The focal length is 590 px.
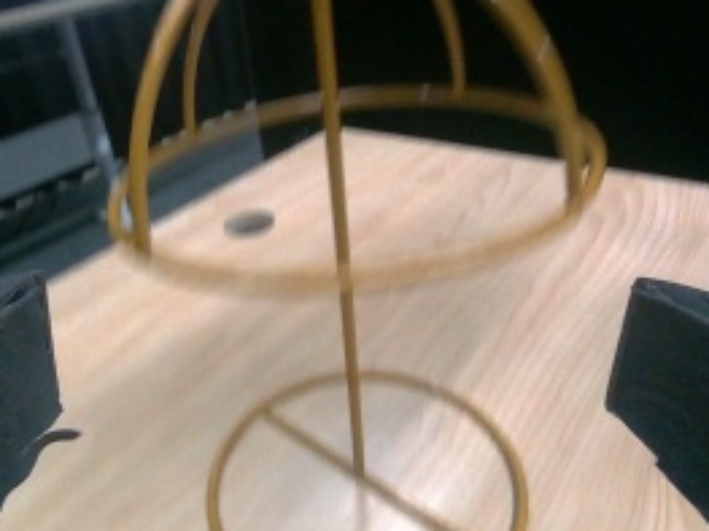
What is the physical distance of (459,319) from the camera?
41.7 cm

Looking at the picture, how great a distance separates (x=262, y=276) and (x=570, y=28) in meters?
0.95

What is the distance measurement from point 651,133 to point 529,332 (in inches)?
34.35

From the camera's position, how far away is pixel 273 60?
5.079 feet

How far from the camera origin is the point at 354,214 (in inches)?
21.96

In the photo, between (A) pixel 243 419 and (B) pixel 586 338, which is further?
(B) pixel 586 338

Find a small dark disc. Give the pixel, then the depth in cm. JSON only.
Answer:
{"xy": [246, 225], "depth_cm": 55.6}

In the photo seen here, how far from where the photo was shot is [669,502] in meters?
0.29

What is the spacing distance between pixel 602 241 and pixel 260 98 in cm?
129.2

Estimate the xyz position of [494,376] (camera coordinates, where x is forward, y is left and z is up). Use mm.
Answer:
(368, -84, -67)

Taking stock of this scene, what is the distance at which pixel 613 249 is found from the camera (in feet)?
1.58

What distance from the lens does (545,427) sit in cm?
33.2

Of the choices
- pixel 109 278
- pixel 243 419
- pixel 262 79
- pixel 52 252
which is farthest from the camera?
pixel 52 252

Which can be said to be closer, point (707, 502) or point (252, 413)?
point (707, 502)

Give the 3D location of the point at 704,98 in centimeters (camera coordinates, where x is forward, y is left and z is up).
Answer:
(104.2, -56.7, 27.3)

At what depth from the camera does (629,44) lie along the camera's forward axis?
1096 millimetres

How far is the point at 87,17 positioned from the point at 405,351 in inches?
85.92

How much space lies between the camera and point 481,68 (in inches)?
53.33
